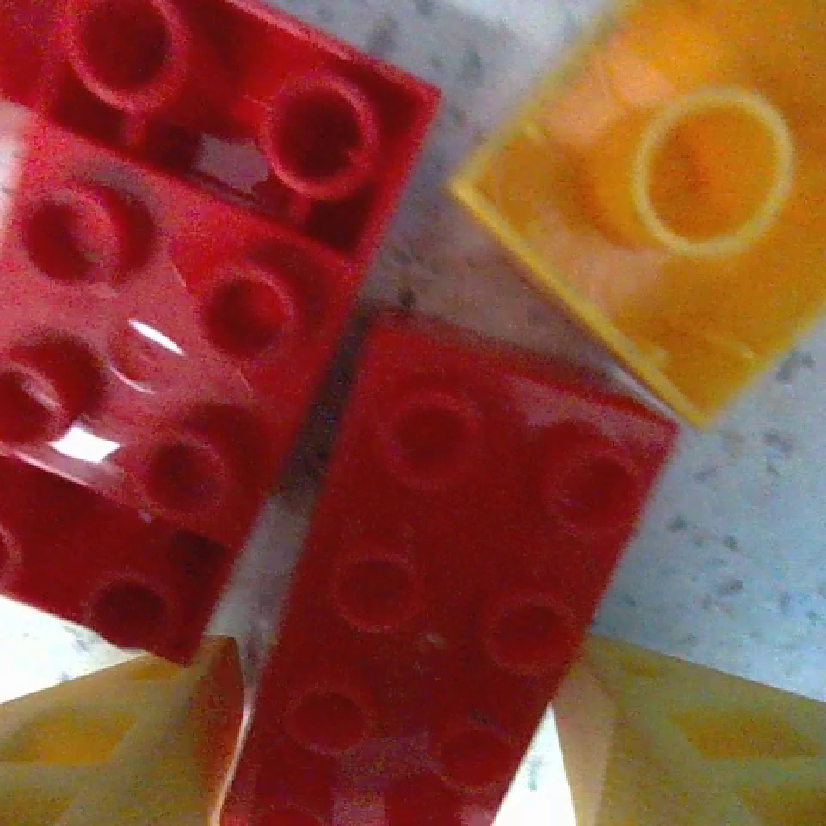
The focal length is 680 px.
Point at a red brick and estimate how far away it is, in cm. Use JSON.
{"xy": [437, 585], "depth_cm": 6.7}
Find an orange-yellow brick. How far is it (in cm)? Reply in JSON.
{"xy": [713, 190], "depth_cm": 6.0}
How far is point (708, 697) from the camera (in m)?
0.071
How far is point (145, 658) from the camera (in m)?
0.082
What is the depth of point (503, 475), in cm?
6.4
